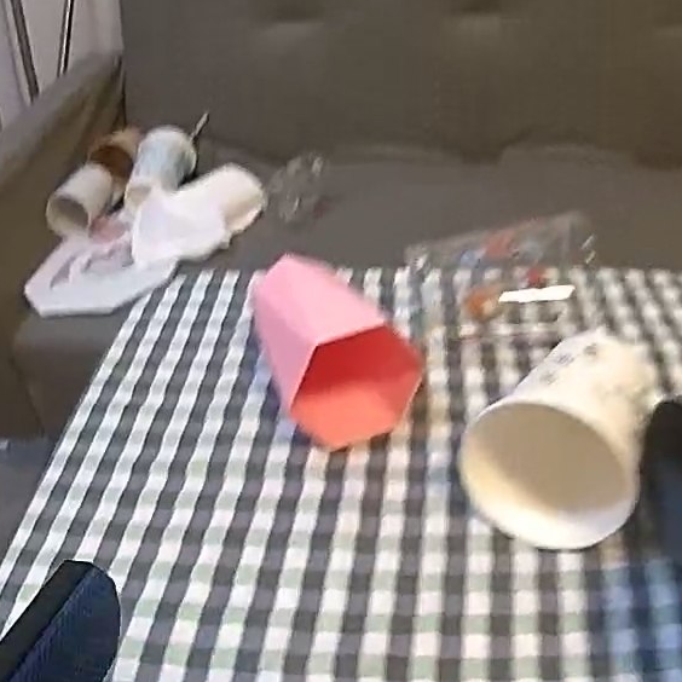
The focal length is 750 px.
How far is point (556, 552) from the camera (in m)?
0.301
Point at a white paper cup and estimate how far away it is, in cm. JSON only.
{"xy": [545, 463], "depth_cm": 29.3}
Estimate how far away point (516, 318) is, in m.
0.381
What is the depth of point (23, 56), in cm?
107.3
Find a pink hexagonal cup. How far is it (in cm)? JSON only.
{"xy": [344, 365], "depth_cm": 33.8}
